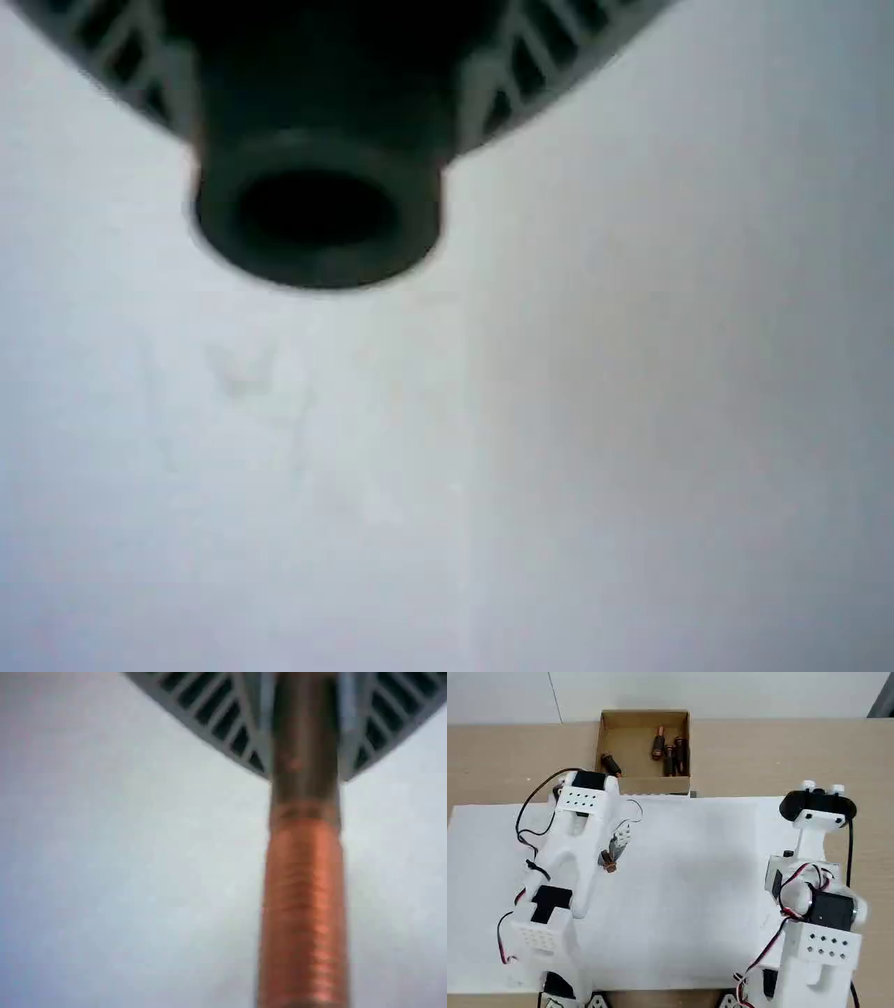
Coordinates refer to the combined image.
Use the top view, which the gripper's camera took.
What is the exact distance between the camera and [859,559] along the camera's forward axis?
0.751ft

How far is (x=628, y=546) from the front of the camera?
0.233m

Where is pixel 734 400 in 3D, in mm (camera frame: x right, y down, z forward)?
(110, 27, 237)

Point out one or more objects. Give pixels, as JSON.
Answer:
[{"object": "black sleeve", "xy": [318, 210]}]

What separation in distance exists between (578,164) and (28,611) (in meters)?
0.273

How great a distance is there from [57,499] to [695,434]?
0.244 meters

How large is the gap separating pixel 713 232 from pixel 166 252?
21.5cm

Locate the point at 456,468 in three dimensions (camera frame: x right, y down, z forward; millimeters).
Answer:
(7, 54, 239)

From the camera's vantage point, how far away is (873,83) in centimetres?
24.9

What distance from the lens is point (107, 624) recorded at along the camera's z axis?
23.9 centimetres

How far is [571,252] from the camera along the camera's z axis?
24.7cm

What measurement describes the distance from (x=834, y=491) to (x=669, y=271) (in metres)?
0.099

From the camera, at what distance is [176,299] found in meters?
0.253

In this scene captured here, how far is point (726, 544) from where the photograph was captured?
0.760 feet

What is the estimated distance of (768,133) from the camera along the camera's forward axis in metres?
0.248
